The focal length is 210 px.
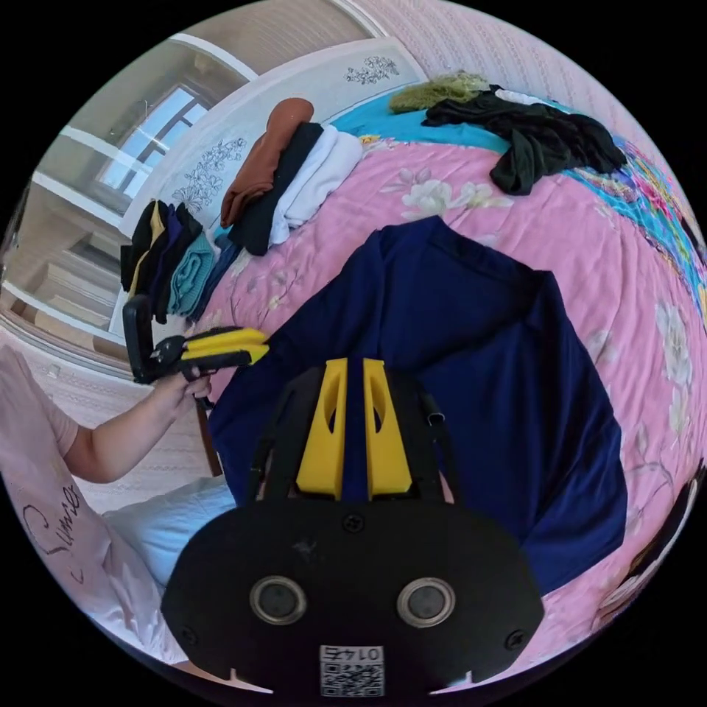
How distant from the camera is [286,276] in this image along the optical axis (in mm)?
304

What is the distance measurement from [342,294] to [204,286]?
44.5 centimetres

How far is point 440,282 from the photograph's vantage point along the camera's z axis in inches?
7.50

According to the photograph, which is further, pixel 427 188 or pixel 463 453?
pixel 427 188

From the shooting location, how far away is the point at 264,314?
0.303 m

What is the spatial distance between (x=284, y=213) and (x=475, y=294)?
342mm

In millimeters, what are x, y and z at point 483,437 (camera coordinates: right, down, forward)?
(105, 62, 144)

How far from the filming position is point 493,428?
0.142 m

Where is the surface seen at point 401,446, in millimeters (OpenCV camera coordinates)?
(17, 31, 70)

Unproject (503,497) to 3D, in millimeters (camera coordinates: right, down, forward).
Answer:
(122, 111, 121)

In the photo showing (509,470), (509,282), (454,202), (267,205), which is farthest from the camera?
(267,205)

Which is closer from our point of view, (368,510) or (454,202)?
(368,510)

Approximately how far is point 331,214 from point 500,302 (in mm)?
298

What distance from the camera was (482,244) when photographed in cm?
17.6

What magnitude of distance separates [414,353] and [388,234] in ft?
0.460

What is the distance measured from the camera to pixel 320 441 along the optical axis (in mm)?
73

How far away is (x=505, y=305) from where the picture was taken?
155mm

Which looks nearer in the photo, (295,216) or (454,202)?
(454,202)

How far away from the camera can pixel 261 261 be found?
36.5 centimetres

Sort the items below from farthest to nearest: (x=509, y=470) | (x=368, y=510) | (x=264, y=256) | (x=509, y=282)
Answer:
(x=264, y=256) > (x=509, y=282) > (x=509, y=470) > (x=368, y=510)

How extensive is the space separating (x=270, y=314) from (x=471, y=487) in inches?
12.90

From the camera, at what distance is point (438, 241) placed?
0.201 meters

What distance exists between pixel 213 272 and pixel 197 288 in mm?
58
